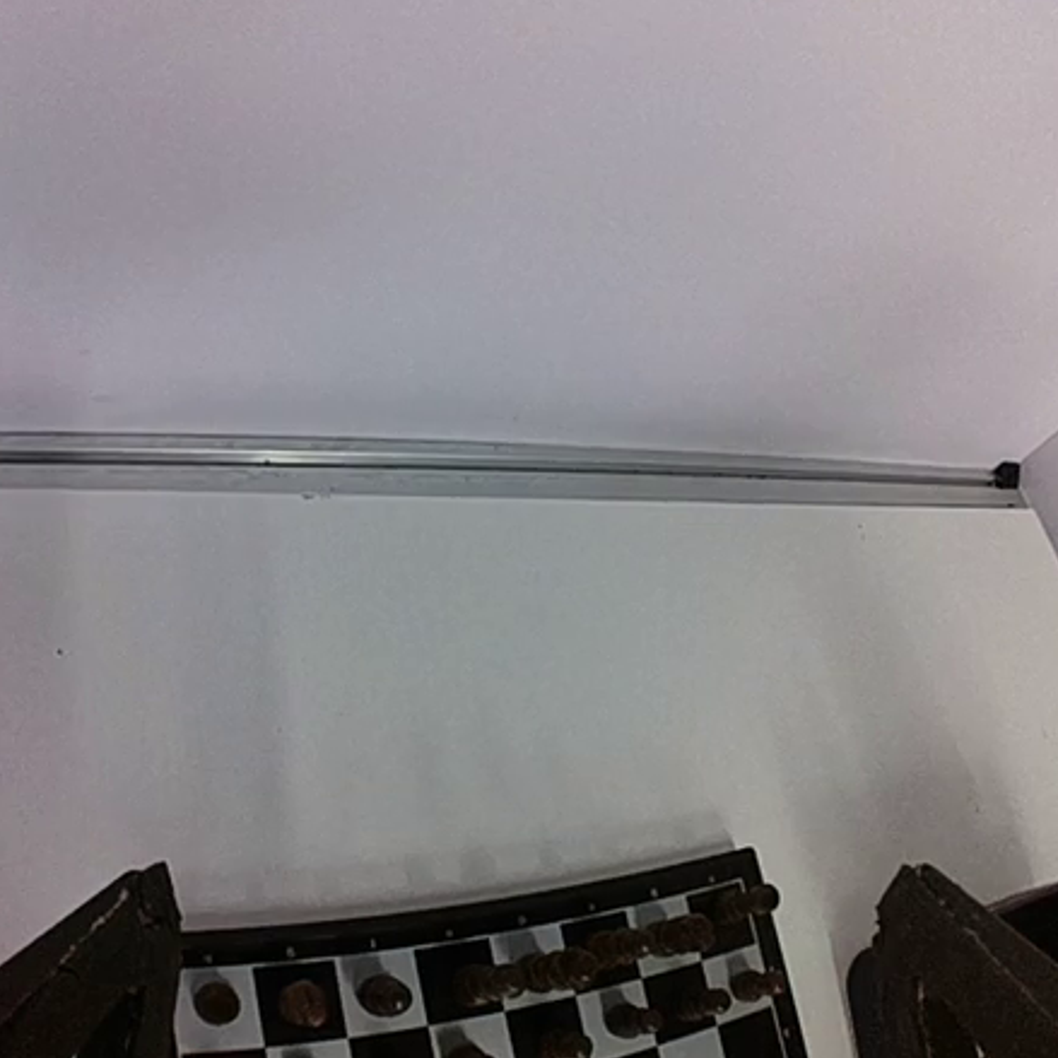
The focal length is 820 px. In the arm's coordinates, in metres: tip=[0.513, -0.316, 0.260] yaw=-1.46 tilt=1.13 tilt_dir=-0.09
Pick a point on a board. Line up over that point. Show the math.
Board: pixel (748, 1054)
Going straight down, the gripper lands at: (301, 989)
Offset right in the picture ≈ 0.202 m
Offset up in the picture ≈ -0.026 m
Picture right, in the arm's axes = (cos(yaw), sin(yaw)) = (cos(-1.46), sin(-1.46)) = (0.111, -0.994)
Picture up, in the arm's axes = (-sin(yaw), cos(yaw)) = (0.994, 0.111)
Move = offset right × picture right + offset up × picture up = 0.202 × (0.111, -0.994) + (-0.026) × (0.994, 0.111) = (-0.003, -0.204) m
Target = tip + move = (0.513, -0.316) + (-0.003, -0.204) = (0.510, -0.520) m
Length of the move = √((-0.003)² + (-0.204)²) = 0.204 m
Already lined up (within 0.02 m)? 0.204 ≥ 0.02, so no
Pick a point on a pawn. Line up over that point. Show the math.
Pawn: pixel (630, 1023)
Going straight down, the gripper lands at: (301, 989)
Offset right in the picture ≈ 0.134 m
Offset up in the picture ≈ -0.007 m
Picture right, in the arm's axes = (cos(yaw), sin(yaw)) = (cos(-1.46), sin(-1.46)) = (0.111, -0.994)
Picture up, in the arm's axes = (-sin(yaw), cos(yaw)) = (0.994, 0.111)
Move = offset right × picture right + offset up × picture up = 0.134 × (0.111, -0.994) + (-0.007) × (0.994, 0.111) = (0.008, -0.134) m
Target = tip + move = (0.513, -0.316) + (0.008, -0.134) = (0.521, -0.450) m
Length of the move = √(0.008² + (-0.134)²) = 0.134 m
Already lined up (within 0.02 m)? 0.134 ≥ 0.02, so no
